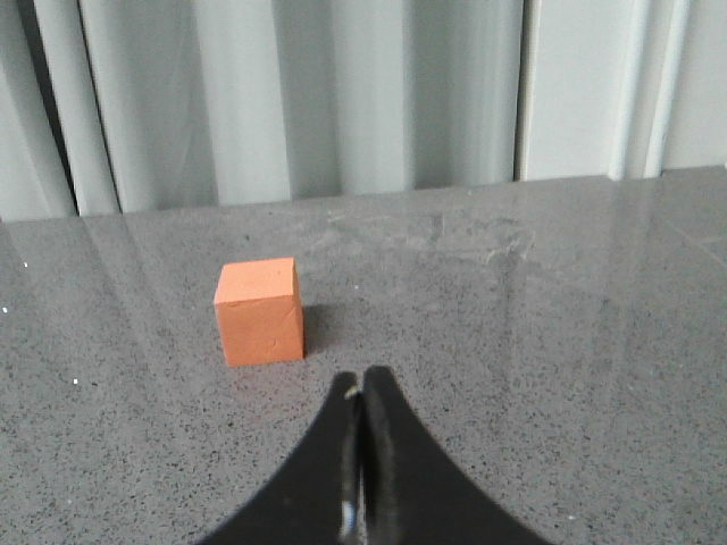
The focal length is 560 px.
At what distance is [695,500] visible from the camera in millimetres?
312

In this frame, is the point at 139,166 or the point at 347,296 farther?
the point at 139,166

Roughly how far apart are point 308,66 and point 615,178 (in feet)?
1.374

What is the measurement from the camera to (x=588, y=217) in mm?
641

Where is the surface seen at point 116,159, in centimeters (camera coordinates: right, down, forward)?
(-31.1, -12.7, 71.9)

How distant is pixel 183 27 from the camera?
25.82 inches

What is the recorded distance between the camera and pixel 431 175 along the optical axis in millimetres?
754

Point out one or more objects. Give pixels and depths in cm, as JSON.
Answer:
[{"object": "orange cube", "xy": [260, 308], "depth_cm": 41.8}]

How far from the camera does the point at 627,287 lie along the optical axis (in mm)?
507

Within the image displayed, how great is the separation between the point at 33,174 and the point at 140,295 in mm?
298

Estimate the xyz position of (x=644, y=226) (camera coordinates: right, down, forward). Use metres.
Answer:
(0.309, -0.036, 0.612)

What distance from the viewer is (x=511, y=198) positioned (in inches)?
27.77

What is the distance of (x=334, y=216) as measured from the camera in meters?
0.692

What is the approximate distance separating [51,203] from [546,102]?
2.123 feet

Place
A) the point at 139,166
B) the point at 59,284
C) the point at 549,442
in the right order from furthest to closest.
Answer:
the point at 139,166
the point at 59,284
the point at 549,442

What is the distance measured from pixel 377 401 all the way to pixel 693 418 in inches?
13.85

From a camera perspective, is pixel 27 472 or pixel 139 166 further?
pixel 139 166

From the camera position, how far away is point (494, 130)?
722 millimetres
